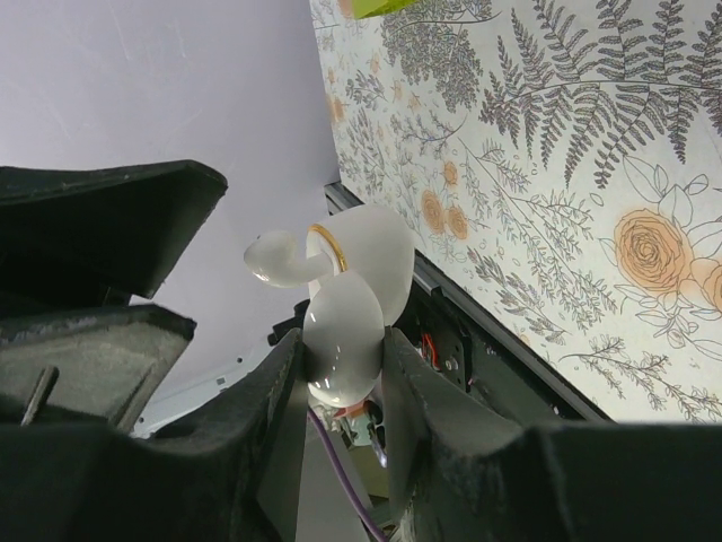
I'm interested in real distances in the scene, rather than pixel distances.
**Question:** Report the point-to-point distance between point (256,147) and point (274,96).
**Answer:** 0.074 m

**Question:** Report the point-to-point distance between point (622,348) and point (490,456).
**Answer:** 0.251 m

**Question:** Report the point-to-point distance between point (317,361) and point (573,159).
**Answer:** 0.188 m

